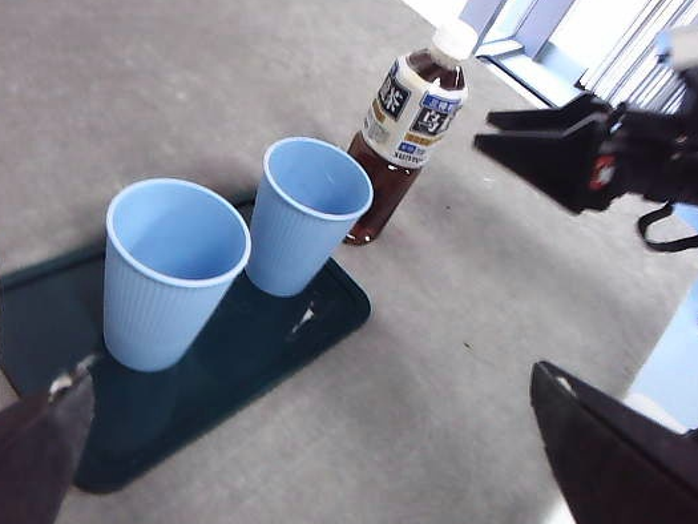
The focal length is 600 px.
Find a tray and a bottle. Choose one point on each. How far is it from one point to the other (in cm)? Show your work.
Tray: at (259, 337), depth ~ 45.3 cm
Bottle: at (416, 103), depth ~ 46.1 cm
Offset in the image plane ~ 21.4 cm
Depth offset = 46.1 - 45.3 = 0.8 cm
Distance = sqrt(offset in the image plane**2 + depth offset**2) = sqrt(21.4**2 + 0.8**2) = 21.4 cm
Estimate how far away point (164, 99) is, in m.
0.61
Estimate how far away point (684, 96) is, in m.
0.40
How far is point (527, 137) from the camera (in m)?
0.44
